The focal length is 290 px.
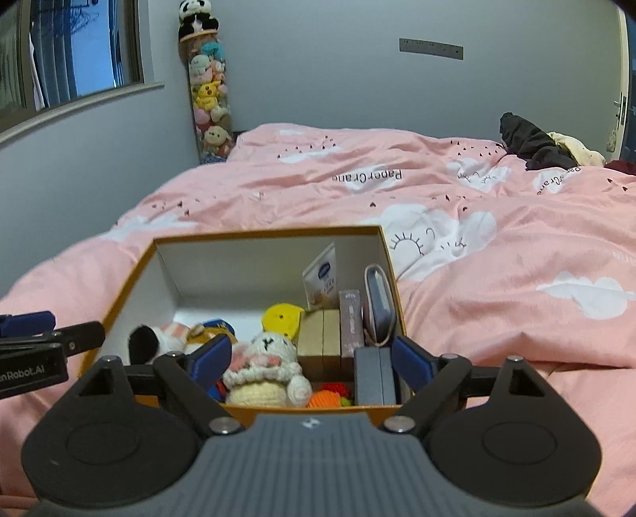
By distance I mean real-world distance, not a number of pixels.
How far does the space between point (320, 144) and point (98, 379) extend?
0.980 meters

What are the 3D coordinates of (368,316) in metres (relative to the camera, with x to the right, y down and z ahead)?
(0.052, 0.047, 0.276)

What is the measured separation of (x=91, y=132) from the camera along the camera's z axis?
100.9 cm

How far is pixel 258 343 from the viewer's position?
0.927ft

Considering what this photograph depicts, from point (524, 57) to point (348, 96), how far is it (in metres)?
1.280

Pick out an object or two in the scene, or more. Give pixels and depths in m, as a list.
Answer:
- orange box [262, 233]: 0.343 m
- sachet [322, 282]: 0.317 m
- crocheted white bunny [266, 366]: 0.255 m
- dark case [376, 378]: 0.236 m
- yellow disc [282, 318]: 0.368 m
- grey pouch [380, 302]: 0.267 m

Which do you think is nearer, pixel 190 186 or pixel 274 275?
pixel 274 275

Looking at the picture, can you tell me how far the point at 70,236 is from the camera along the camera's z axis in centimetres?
100.7

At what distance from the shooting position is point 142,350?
25.8 centimetres

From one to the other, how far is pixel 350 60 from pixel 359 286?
1780 mm

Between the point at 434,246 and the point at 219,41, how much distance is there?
2.054m

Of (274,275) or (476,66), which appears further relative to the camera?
(476,66)

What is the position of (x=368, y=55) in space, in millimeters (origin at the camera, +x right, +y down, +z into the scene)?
(347, -1336, 1508)

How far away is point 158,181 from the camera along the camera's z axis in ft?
5.203

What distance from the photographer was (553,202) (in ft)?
1.179

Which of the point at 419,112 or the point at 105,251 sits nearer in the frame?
the point at 105,251

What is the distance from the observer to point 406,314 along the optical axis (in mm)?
333

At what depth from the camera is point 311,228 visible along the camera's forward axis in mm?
338
